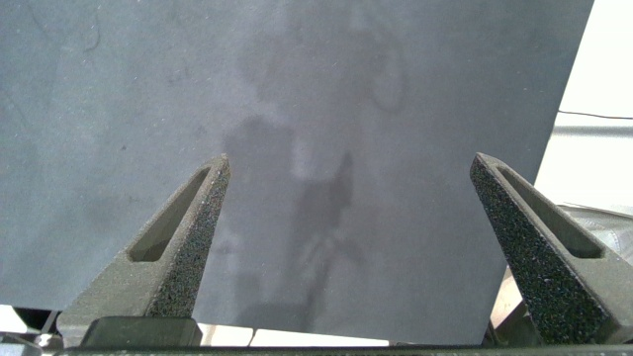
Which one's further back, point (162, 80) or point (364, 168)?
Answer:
point (364, 168)
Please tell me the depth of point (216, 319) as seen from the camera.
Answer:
323 mm
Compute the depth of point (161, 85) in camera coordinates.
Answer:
274 mm
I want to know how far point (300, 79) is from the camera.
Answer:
296 mm
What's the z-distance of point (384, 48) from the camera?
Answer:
307 mm
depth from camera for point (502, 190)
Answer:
101 mm
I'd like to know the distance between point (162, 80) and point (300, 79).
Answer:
119 mm
